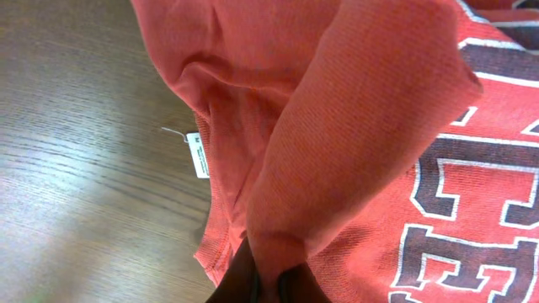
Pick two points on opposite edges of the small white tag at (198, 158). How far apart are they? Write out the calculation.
Actual span ≈ 3.1 cm
Edges: (192, 133), (203, 177)
Apparent span = sqrt((203 - 192)^2 + (177 - 133)^2) = 45 px
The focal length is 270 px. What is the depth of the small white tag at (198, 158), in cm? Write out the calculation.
Depth = focal length * actual span / apparent span = 270 * 3.1 / 45 = 18.6 cm
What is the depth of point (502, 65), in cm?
12.0
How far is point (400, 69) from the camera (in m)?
0.065
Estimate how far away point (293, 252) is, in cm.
7.5
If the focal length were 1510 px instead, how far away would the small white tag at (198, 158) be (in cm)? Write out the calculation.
Depth = focal length * actual span / apparent span = 1510 * 3.1 / 45 = 104.0 cm
